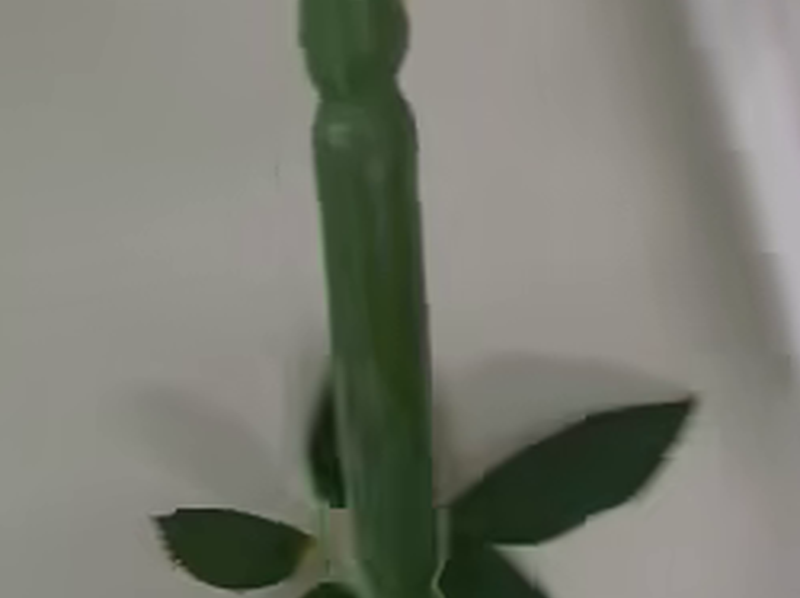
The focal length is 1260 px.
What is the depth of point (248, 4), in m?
0.328
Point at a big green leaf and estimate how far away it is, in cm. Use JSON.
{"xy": [561, 481], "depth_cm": 34.3}
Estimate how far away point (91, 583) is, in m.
0.407
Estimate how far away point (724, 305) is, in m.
0.318
